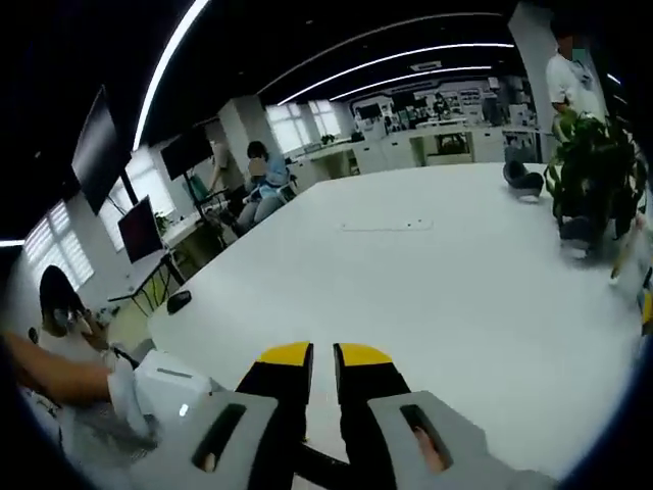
(1) Give the 3D distance separating the spot at pixel (442, 221) and the spot at pixel (255, 135).
(a) 10.1 m
(b) 3.8 m
(c) 2.3 m
(d) 6.1 m
Solution: b
(2) What's the depth of the spot at pixel (375, 126) in this frame?
(a) 3.8 m
(b) 1.5 m
(c) 6.1 m
(d) 2.4 m
Solution: d
(3) Of the spot at pixel (307, 229) and the spot at pixel (245, 144), which lies nearer to the camera?
(a) the spot at pixel (307, 229)
(b) the spot at pixel (245, 144)
Solution: a
(4) which one closer to camera, the spot at pixel (442, 221) or the spot at pixel (255, 135)?
(a) the spot at pixel (255, 135)
(b) the spot at pixel (442, 221)
Solution: b
(5) Distance of the spot at pixel (267, 87) from the lens?
(a) 3.0 m
(b) 2.0 m
Solution: a
(6) For this image, determine the depth of the spot at pixel (151, 254).
(a) 0.3 m
(b) 1.0 m
(c) 0.7 m
(d) 0.4 m
Solution: c
(7) Calculate the distance from the spot at pixel (245, 144) to the spot at pixel (375, 126).
(a) 4.4 m
(b) 2.2 m
Solution: b
